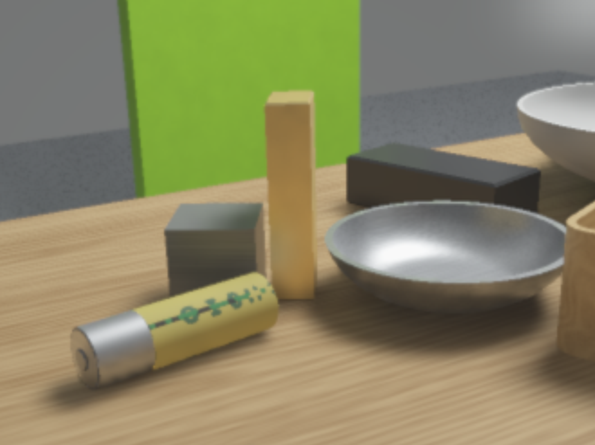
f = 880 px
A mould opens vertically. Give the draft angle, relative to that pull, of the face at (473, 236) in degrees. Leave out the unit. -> 47
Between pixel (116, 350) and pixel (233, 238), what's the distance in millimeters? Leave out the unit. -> 70
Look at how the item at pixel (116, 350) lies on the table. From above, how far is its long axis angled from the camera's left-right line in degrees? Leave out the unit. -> 39
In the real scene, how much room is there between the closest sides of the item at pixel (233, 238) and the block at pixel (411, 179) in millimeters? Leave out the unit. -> 102
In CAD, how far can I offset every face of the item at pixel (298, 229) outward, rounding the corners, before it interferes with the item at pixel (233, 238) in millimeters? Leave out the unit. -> 4
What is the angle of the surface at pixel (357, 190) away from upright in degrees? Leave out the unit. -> 0
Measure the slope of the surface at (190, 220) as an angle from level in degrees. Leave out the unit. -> 1
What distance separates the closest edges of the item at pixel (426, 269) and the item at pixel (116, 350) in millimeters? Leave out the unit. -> 29
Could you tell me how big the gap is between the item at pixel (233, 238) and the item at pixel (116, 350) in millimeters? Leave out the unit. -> 5
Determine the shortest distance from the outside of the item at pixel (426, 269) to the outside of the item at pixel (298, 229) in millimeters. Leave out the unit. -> 4
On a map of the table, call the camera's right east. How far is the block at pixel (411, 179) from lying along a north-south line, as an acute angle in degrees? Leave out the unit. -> 44
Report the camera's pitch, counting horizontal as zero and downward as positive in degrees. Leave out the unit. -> 18
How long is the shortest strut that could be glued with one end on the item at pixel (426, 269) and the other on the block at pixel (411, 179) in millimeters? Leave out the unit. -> 18
